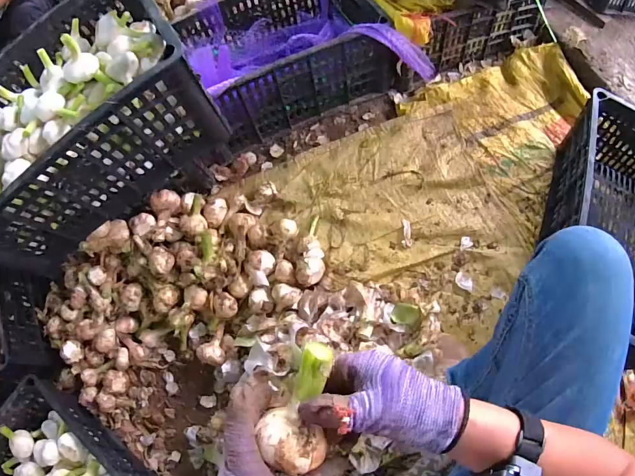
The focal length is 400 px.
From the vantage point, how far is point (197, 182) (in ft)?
2.708

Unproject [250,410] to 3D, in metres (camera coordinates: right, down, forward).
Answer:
(-0.050, 0.127, 0.274)

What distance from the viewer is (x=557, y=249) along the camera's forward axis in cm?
38.5

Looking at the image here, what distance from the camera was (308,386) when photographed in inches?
11.20

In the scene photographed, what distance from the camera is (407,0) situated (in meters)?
0.738

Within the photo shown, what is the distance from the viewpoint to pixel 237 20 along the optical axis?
32.99 inches

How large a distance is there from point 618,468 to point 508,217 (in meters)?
0.609

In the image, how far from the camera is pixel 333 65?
29.71 inches

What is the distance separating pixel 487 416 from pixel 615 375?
224mm

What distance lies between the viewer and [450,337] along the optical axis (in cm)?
68.0

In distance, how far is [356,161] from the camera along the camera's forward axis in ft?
2.755

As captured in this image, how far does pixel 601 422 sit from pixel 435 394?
270mm

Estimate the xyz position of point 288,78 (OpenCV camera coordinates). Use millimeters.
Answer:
(-55, -312, 737)

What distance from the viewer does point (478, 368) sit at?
0.511 meters

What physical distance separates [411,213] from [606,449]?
593 millimetres

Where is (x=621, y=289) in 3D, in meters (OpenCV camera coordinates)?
(0.330, 0.043, 0.338)
